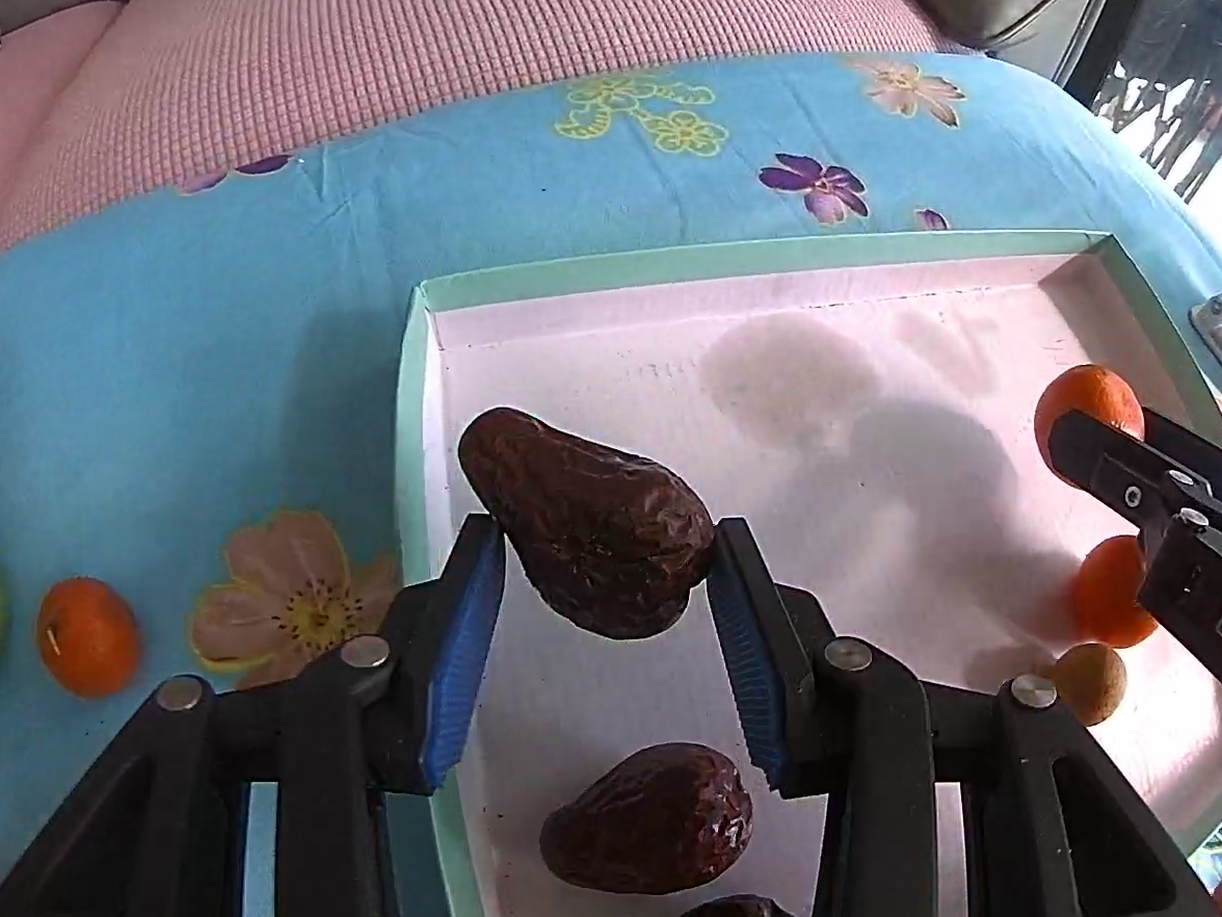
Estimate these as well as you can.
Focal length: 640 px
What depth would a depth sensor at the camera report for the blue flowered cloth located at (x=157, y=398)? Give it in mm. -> 183 millimeters, roughly.
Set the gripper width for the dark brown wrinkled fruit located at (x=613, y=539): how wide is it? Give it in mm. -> It measures about 31 millimeters.
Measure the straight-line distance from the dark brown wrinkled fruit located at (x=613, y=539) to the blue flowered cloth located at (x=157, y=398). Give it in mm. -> That's roughly 174 millimeters.
